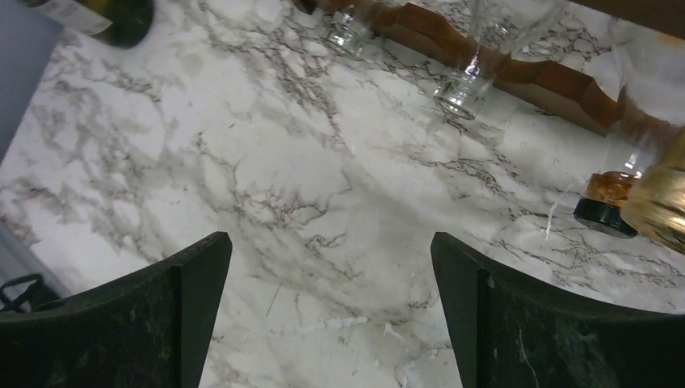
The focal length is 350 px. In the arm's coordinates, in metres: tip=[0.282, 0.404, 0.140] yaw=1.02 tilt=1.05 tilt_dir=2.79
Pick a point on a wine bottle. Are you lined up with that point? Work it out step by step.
Wine bottle: at (115, 20)
Where the gripper would land if lowered straight down: (390, 242)
Gap right in the picture ≈ -0.247 m
Gap up in the picture ≈ 0.207 m
Picture right, in the arm's axes = (cos(yaw), sin(yaw)) = (cos(1.02), sin(1.02)) = (0.523, 0.852)
Picture up, in the arm's axes = (-sin(yaw), cos(yaw)) = (-0.852, 0.523)
Move = gap right * picture right + gap up * picture up = -0.247 * (0.523, 0.852) + 0.207 * (-0.852, 0.523) = (-0.306, -0.102) m
Goal = tip + move = (0.282, 0.404) + (-0.306, -0.102) = (-0.024, 0.302) m
Length of the move = sqrt((-0.306)^2 + (-0.102)^2) = 0.323 m
Lined up (within 0.02 m)? 0.323 >= 0.02, so no
